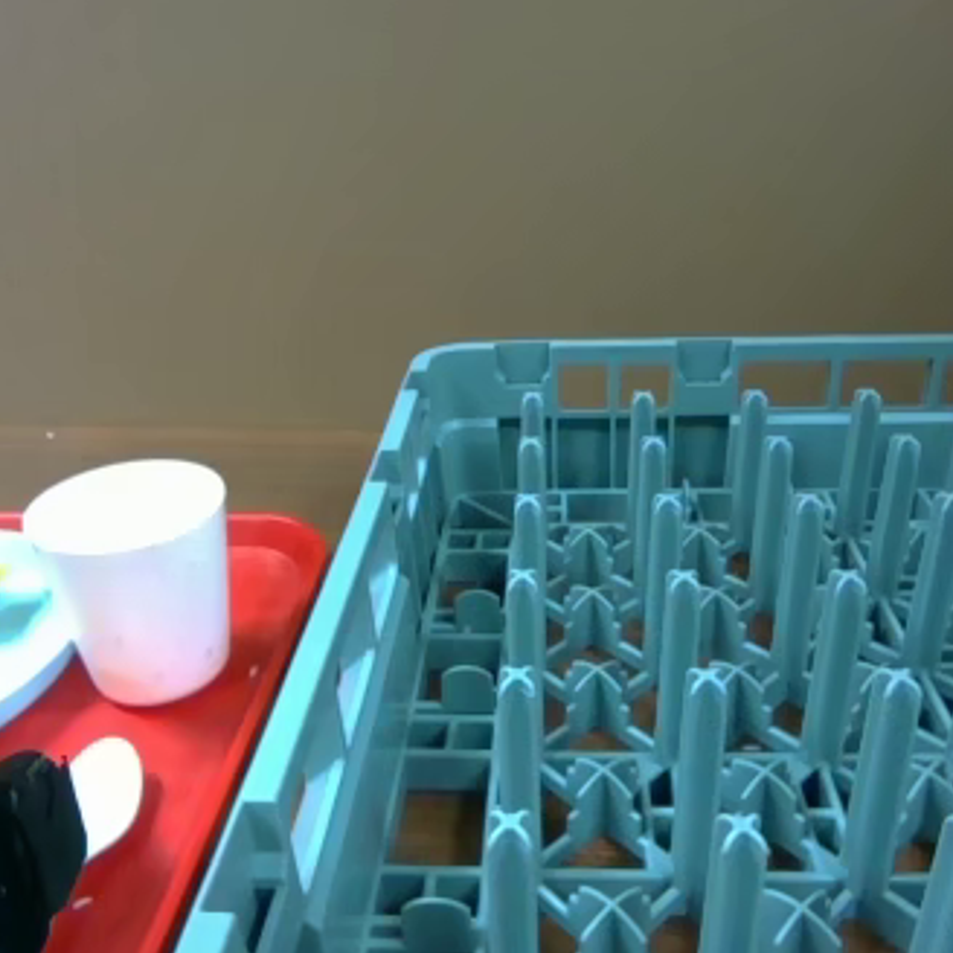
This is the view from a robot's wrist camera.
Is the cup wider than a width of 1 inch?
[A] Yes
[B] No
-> A
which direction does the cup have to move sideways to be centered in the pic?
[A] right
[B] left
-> A
